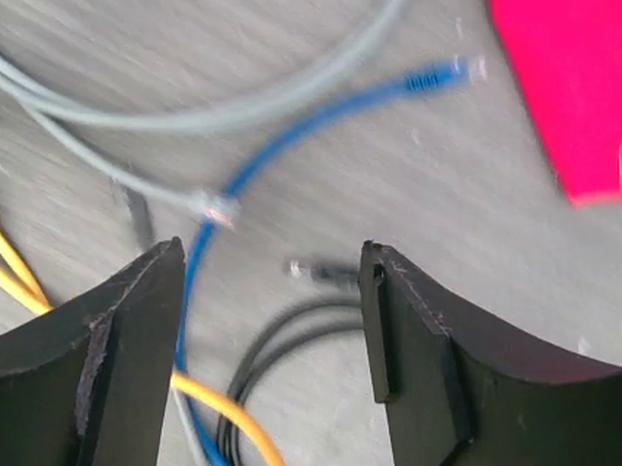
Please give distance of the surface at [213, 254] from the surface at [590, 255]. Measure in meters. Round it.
Looks like 0.20 meters.

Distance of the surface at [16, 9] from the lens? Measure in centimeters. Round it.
It's about 27 centimeters away.

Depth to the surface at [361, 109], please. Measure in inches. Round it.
Looks like 12 inches.

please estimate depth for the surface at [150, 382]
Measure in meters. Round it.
Around 0.12 meters.

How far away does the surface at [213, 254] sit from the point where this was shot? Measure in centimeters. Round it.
The camera is 29 centimeters from the surface at [213, 254].

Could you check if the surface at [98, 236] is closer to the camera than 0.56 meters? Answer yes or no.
yes

